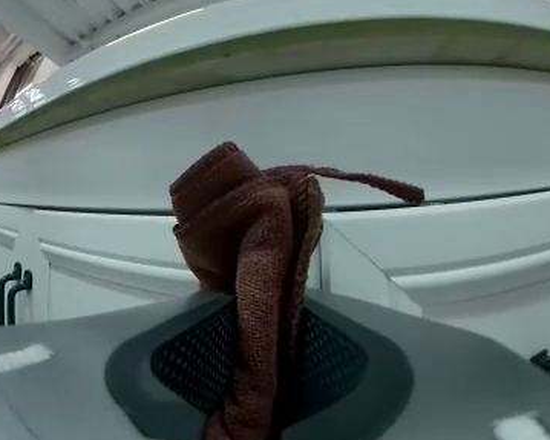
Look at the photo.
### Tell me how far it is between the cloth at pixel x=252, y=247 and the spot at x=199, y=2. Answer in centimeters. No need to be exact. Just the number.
249

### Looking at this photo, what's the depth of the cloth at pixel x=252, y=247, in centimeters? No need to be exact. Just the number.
9

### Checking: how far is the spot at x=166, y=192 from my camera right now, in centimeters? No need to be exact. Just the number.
15

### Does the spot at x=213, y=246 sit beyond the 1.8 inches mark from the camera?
yes

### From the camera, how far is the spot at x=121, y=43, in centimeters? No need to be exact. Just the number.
14

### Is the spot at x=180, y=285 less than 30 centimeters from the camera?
yes

